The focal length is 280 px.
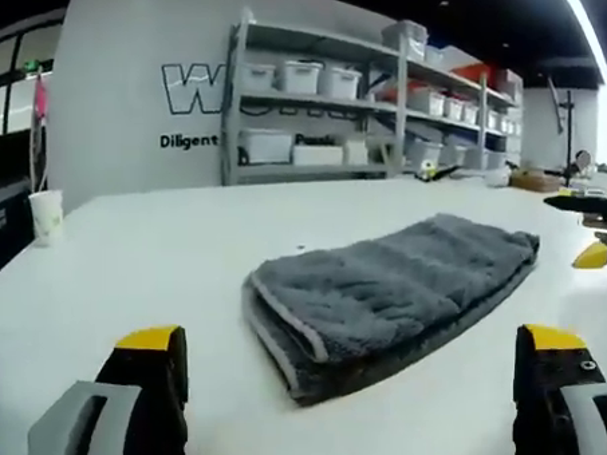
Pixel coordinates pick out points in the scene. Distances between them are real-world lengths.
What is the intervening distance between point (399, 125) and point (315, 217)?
7.243 feet

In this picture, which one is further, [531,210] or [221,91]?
[221,91]

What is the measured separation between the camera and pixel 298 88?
195.5 cm

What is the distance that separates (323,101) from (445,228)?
1.956 metres

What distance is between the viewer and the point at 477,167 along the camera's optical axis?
3.105 meters

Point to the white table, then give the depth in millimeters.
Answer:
(154, 273), 302 millimeters

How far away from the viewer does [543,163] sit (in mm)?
4249

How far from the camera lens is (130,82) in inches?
74.07

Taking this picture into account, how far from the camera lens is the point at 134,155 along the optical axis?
2.113 meters

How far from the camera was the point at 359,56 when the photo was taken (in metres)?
2.466

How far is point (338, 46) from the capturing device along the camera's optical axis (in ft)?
7.161

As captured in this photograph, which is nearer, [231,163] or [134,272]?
[134,272]

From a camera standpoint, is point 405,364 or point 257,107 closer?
point 405,364

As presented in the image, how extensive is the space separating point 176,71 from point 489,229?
8.523 ft

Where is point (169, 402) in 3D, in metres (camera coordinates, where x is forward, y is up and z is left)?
(0.074, -0.058, 0.047)

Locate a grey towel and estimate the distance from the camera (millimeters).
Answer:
[385, 293], 207 millimeters

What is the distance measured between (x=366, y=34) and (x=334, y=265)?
3.371 metres

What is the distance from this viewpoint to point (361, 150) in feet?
8.643

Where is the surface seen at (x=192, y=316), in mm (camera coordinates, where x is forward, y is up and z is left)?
(229, -78, 99)

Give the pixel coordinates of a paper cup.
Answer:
(46, 217)
